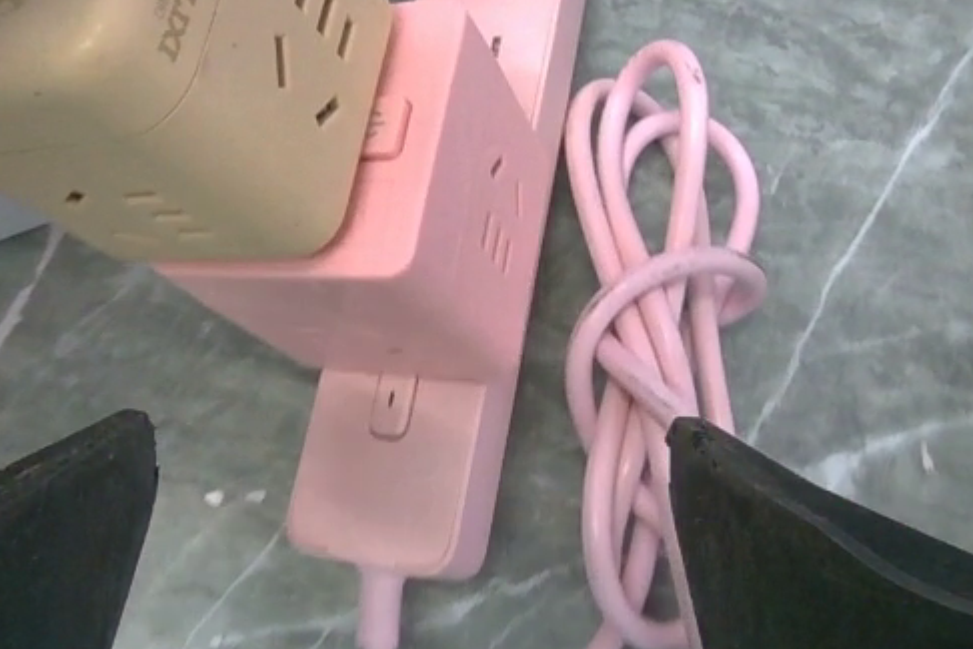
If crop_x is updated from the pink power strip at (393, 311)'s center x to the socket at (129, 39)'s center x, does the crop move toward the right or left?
left
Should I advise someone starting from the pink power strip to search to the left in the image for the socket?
yes
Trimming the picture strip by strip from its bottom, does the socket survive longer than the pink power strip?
yes
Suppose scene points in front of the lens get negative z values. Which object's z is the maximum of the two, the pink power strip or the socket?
the socket
